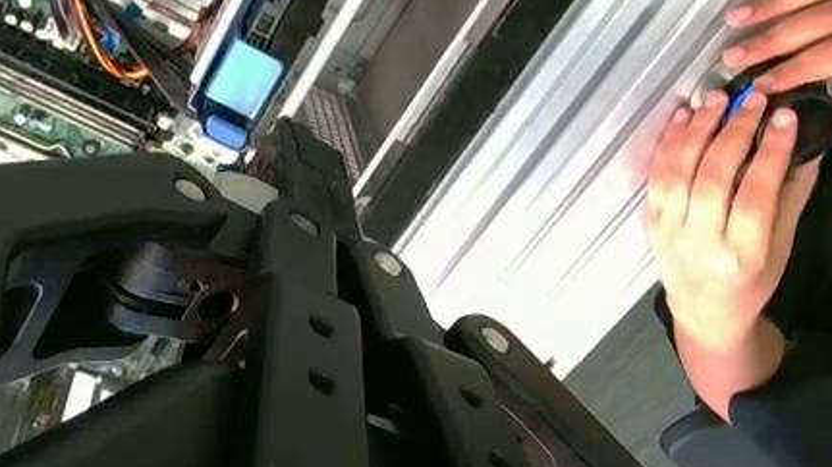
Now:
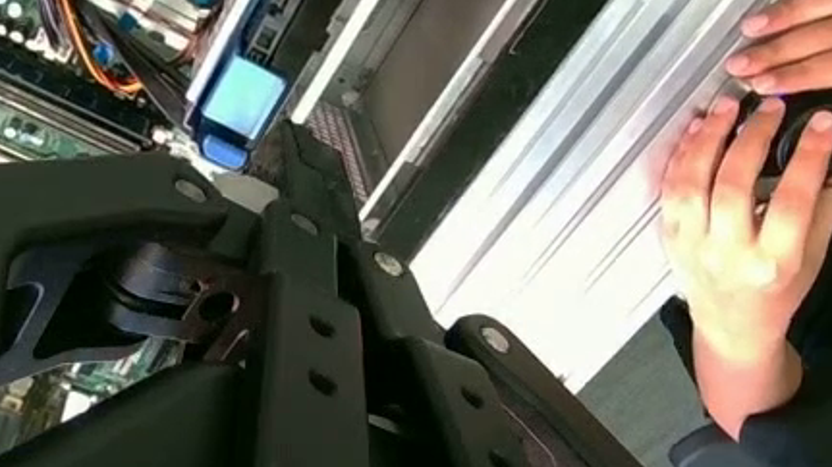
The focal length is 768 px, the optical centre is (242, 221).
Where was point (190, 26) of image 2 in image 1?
[192, 16]
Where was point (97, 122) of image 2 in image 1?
[103, 108]
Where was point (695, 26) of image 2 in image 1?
[678, 17]
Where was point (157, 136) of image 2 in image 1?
[161, 121]
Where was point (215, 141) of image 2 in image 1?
[217, 121]
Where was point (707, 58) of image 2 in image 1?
[690, 48]
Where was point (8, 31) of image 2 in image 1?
[19, 21]
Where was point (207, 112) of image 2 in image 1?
[210, 94]
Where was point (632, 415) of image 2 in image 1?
[628, 410]
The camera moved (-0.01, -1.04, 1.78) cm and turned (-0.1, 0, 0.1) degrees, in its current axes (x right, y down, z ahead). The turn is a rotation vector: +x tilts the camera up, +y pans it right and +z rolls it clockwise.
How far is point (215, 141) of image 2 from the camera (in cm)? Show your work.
In image 1: (217, 121)
Lens distortion: small
Without the rotation = (217, 121) rotated by (0.1, 0, -0.1) degrees = (217, 120)
Parallax in y = 120 - 141 = -21 px
Pixels from centre = 120 - 221 = -101 px
Depth = (focal length · move down - pixels from centre · move ahead) / parallax = (768 · (-1.04) - (-101) · 1.78) / (-21) = (-798.72 - (-179.78)) / (-21) = -618.94 / (-21) = 29.5 cm
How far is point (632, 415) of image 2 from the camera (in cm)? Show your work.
In image 1: (628, 410)
Lens distortion: small
Without the rotation = (628, 410) rotated by (0.1, 0, -0.1) degrees = (628, 408)
Parallax in y = 408 - 415 = -7 px, too small to triangulate
Estimated depth ≈ 175.4 cm
